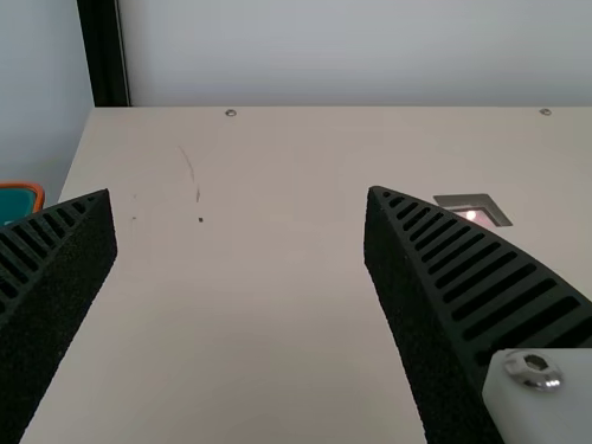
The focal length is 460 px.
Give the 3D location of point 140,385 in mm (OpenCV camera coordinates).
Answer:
(-97, 101, 287)

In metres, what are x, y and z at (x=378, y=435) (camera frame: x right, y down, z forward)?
(0.048, 0.126, 0.283)

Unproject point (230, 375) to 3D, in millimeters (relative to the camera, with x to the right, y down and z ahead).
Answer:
(-42, 98, 299)

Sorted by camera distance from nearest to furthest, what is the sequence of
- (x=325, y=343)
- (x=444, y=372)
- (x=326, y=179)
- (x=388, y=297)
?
(x=444, y=372), (x=388, y=297), (x=325, y=343), (x=326, y=179)

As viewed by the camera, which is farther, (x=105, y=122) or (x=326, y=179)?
(x=105, y=122)

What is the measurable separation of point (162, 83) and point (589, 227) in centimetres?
51.6

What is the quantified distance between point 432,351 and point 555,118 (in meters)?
0.662

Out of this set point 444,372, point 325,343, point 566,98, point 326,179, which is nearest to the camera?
point 444,372

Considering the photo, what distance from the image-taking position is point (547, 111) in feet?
2.151

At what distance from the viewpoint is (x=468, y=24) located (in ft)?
2.007

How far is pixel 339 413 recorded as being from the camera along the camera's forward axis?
290mm

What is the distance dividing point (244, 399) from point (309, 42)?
1.515ft

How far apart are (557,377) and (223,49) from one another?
58.2 cm

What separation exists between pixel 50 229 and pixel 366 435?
23.6 cm

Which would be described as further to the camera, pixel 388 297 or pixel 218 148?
pixel 218 148

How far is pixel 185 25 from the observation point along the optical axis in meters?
0.553

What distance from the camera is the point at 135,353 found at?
0.303 metres

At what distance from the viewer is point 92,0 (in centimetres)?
47.7

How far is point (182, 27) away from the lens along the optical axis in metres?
0.555

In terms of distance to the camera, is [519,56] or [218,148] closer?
[218,148]

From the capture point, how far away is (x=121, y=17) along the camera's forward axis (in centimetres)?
53.2

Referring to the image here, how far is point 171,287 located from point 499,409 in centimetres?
30.7

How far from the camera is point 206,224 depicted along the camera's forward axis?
1.332 feet
